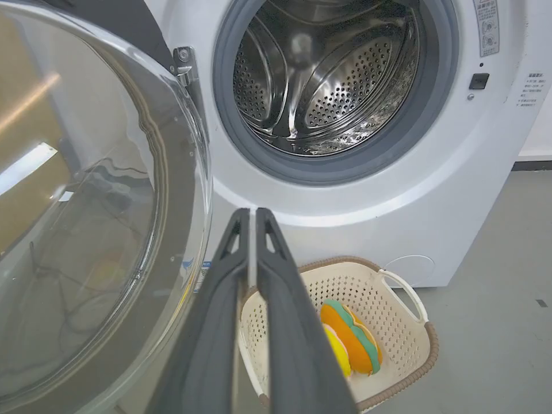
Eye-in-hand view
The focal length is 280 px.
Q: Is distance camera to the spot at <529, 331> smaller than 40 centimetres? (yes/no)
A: No
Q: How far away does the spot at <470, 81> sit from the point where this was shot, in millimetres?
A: 402 millimetres
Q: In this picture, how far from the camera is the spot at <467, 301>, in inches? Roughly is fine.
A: 27 inches
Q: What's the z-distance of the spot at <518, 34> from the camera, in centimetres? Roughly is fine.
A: 36 centimetres
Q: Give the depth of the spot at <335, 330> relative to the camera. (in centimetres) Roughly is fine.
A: 54 centimetres
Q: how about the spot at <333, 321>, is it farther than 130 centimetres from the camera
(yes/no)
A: No
